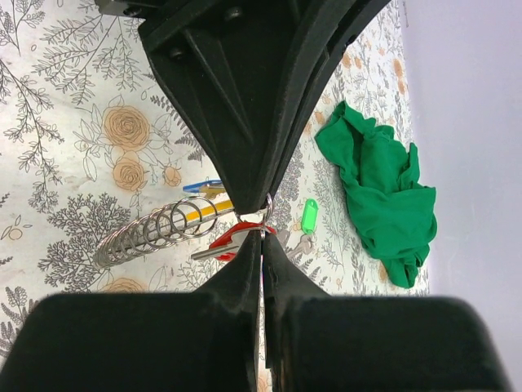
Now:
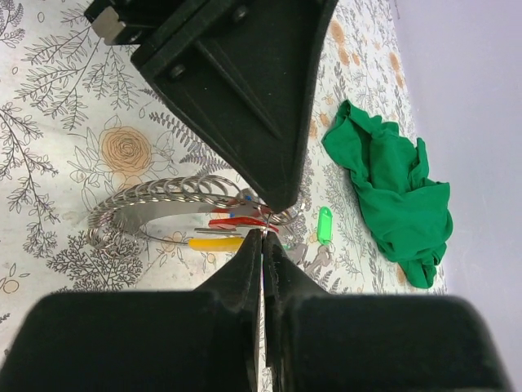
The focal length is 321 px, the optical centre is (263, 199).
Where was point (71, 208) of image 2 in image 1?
[73, 173]
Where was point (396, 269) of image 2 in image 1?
[379, 267]
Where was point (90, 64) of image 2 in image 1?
[100, 47]
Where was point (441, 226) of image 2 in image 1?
[425, 228]
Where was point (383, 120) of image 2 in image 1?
[379, 123]
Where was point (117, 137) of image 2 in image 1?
[119, 115]
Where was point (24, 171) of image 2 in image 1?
[34, 137]
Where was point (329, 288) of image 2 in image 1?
[308, 275]
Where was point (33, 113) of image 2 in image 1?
[47, 86]
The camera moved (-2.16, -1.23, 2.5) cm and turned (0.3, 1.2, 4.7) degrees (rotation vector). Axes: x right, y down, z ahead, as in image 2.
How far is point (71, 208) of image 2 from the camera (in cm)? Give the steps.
In image 1: (73, 173)
Lens distortion: small
Without the rotation = (73, 173) rotated by (-0.3, -1.2, -4.7) degrees = (62, 190)
Parallax in y = 190 - 208 = -18 px
Pixels from centre = 190 - 199 = -9 px
Depth = (focal length * move down - pixels from centre * move ahead) / parallax = (321 * (-1.23) - (-9) * 2.5) / (-18) = (-394.83 - (-22.5)) / (-18) = -372.33 / (-18) = 20.7 cm
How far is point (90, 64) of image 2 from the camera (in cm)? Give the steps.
In image 1: (100, 47)
Lens distortion: small
Without the rotation = (100, 47) rotated by (-0.3, -1.2, -4.7) degrees = (80, 62)
Parallax in x = 80 - 90 = -10 px
Pixels from centre = 80 - 263 = -183 px
Depth = (focal length * move right - pixels from centre * move ahead) / parallax = (321 * (-2.16) - (-183) * 2.5) / (-10) = (-693.36 - (-457.5)) / (-10) = -235.86 / (-10) = 23.6 cm
